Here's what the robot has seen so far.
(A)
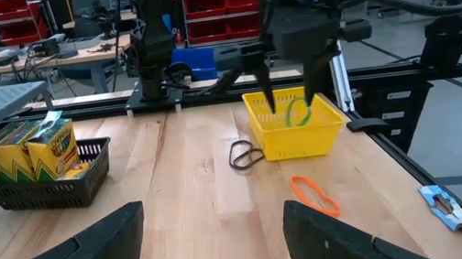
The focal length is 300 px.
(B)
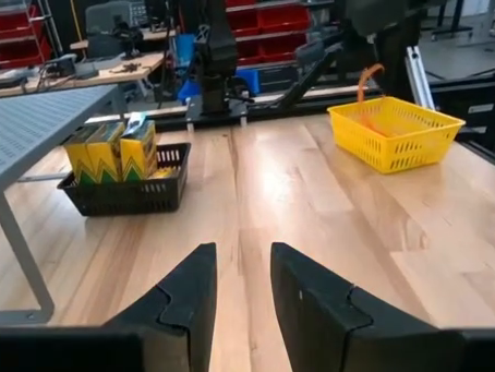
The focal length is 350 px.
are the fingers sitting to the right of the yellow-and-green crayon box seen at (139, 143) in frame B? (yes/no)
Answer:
Yes
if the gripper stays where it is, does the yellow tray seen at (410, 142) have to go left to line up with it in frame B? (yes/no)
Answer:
Yes
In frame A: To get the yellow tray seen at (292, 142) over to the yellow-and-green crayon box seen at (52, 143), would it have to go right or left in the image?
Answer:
Left
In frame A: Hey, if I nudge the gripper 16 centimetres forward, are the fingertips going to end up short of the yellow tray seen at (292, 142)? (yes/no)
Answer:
Yes
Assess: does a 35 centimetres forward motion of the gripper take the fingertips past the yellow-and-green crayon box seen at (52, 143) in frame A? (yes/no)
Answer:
Yes
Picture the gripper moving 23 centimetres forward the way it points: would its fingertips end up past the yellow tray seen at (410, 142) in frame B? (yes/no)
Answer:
No
